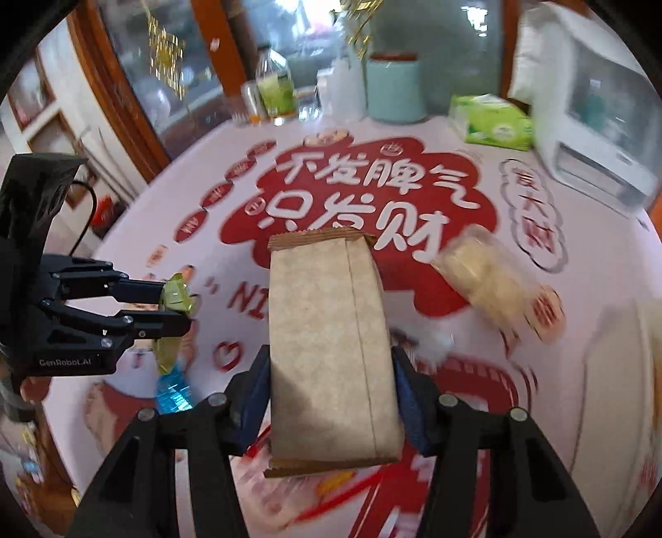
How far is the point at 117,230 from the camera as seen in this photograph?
37.7 cm

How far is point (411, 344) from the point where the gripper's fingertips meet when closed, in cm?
6.0

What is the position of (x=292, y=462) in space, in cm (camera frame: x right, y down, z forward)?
(-1.5, 6.6, 7.7)

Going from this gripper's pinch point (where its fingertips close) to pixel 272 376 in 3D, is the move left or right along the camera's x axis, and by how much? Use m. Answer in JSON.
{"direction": "left", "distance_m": 0.025}

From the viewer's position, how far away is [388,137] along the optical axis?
1.111 feet

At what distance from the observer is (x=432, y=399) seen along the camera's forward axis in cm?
7.3

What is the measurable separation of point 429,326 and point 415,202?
0.141 meters

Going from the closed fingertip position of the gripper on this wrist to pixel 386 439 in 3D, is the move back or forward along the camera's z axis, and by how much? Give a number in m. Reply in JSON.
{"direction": "back", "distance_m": 0.055}

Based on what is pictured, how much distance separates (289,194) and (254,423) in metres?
0.270

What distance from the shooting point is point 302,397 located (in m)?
0.088

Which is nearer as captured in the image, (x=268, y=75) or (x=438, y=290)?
(x=438, y=290)

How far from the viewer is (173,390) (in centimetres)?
16.4

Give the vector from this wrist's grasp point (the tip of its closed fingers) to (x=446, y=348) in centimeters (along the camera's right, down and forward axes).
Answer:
(8.0, 0.8, 3.4)

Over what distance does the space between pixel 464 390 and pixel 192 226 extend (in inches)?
13.97

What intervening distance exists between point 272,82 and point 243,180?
24.6 centimetres

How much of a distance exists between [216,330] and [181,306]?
0.075 metres

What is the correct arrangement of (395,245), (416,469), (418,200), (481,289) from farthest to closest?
(418,200) > (395,245) > (481,289) > (416,469)

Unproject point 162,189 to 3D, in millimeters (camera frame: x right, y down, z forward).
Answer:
(-349, -197, 410)

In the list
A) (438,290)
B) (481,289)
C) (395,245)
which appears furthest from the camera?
(395,245)

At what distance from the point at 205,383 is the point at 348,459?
15.6 cm

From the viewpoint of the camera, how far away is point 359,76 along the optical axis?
328 mm

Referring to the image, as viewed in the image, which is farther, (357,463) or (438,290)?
(438,290)

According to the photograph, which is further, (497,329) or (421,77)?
(421,77)

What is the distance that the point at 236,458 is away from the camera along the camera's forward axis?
5.76 inches

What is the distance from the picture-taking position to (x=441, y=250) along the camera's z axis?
8.32 inches

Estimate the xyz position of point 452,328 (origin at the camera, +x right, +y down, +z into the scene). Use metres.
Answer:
(0.091, 0.032, 0.173)

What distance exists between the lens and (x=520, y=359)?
0.147 m
